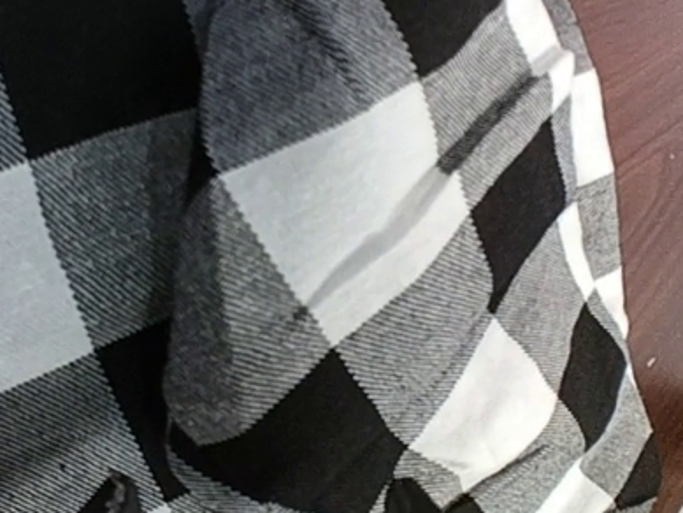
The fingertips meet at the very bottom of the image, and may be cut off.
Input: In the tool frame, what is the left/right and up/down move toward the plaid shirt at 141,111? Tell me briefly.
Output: Go 23mm to the left and 56mm up.
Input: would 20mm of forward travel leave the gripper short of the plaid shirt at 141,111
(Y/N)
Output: Y
